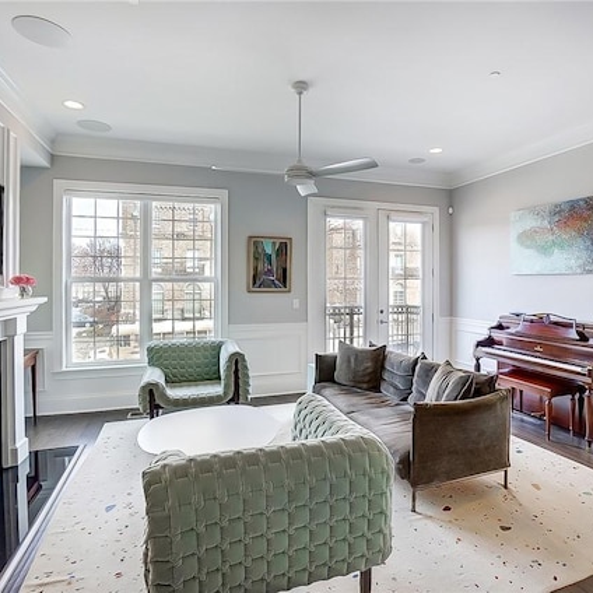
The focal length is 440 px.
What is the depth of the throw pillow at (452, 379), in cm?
292.6
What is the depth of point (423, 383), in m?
3.451
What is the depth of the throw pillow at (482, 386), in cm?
286.3
